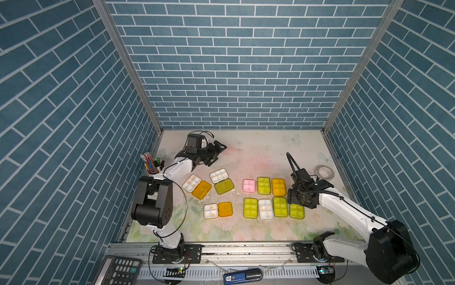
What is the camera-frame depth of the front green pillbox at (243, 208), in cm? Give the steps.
Edge pixels: (243, 199), (243, 217)
Real size ≈ 8.9 cm
Apparent size = 217 - 199 = 18 px
Focal length ≈ 170 px
Distance = focal length × real size / apparent size = 170 × 8.9 / 18 = 84.1 cm
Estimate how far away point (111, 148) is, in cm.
78.4
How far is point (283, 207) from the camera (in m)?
0.88
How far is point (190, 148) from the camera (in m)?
0.74
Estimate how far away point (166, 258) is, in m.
0.69
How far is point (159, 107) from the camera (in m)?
1.12
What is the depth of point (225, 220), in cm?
84.7
